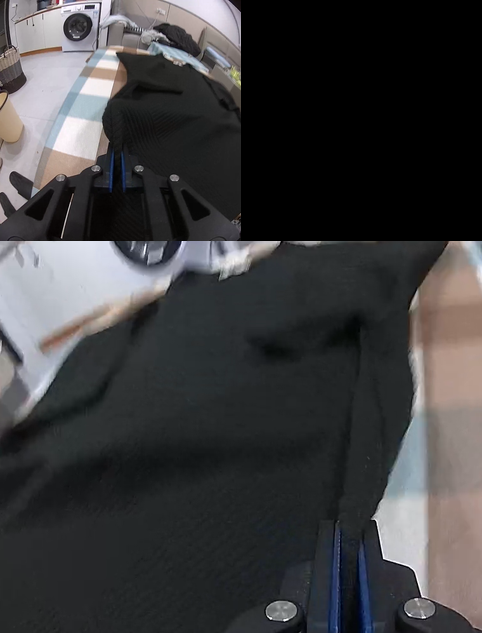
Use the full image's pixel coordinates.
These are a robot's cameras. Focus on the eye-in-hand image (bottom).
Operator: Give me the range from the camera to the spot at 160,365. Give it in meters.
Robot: 0.415 metres
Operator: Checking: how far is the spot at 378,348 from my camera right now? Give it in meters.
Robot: 0.271 metres
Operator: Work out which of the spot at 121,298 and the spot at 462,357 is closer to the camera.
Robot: the spot at 462,357
